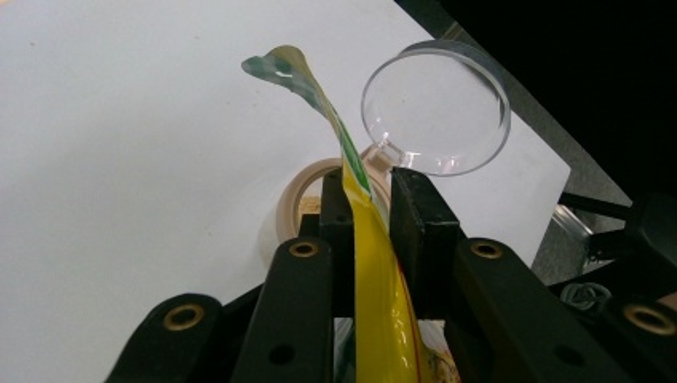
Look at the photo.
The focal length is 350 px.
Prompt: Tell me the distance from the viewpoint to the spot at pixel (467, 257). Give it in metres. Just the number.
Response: 0.072

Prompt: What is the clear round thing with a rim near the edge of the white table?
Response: It looks like the transparent flip-open lid of a container.

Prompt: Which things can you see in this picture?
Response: I can see a black gripper, a yellow and green packet, a round container with a clear open lid, and a white table.

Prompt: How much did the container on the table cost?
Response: I can't tell from the photo.

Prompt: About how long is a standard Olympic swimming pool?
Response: A standard Olympic swimming pool is 50 metres long.

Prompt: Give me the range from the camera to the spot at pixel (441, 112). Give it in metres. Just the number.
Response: 0.196

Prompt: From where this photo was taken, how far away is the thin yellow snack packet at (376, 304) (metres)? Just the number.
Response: 0.076

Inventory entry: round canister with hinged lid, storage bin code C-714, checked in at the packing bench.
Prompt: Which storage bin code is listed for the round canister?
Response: The listed storage bin code is C-714.

